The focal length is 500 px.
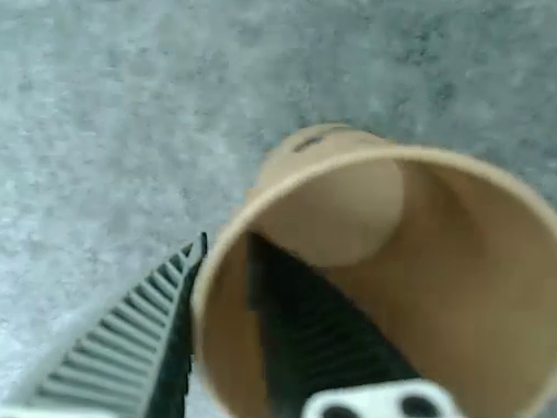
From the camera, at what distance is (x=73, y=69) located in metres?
0.18

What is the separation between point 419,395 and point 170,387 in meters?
0.04

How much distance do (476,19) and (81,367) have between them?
16.9 cm

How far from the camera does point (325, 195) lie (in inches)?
7.19

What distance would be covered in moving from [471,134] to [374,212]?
46 millimetres

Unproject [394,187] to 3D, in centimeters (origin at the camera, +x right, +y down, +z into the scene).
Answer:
(4.2, -0.8, 18.1)

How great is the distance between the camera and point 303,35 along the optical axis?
0.18m

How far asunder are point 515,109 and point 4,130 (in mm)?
188

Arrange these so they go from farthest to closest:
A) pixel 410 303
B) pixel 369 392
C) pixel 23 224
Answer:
pixel 23 224 > pixel 410 303 > pixel 369 392

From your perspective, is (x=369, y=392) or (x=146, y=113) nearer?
(x=369, y=392)

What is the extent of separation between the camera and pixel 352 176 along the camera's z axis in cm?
18.0

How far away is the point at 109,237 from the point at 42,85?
2.46 inches

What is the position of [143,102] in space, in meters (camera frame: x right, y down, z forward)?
(-0.050, -0.039, 0.180)

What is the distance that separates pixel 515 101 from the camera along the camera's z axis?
184 mm

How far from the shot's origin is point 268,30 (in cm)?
17.6

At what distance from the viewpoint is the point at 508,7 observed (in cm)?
17.9

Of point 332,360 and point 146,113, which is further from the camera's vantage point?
point 146,113

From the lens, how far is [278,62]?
0.582ft

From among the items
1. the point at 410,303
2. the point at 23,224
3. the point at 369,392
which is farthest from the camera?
the point at 23,224

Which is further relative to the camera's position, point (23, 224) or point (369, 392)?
point (23, 224)

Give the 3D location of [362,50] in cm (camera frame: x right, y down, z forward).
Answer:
(3.0, -5.7, 17.7)

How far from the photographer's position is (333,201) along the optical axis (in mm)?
183

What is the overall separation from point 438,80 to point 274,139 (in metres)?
0.06
